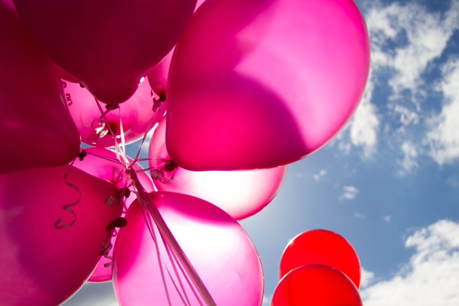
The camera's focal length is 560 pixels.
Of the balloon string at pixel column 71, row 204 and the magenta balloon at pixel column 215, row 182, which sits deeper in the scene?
magenta balloon
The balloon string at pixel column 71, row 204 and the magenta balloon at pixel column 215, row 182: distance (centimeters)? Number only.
32.1
